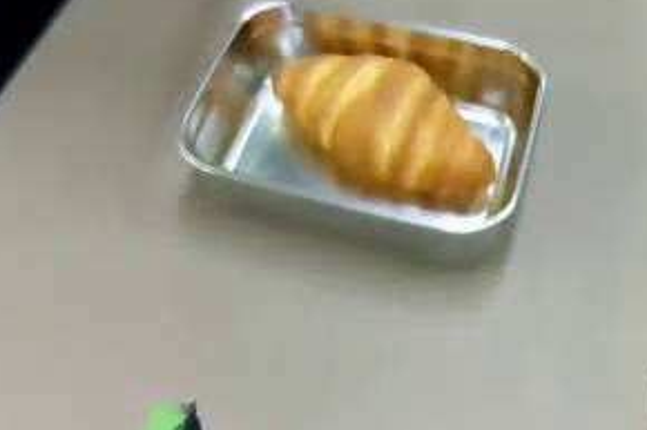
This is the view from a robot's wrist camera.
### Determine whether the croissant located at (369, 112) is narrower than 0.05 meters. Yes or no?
No

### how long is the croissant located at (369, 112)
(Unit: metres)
0.128 meters

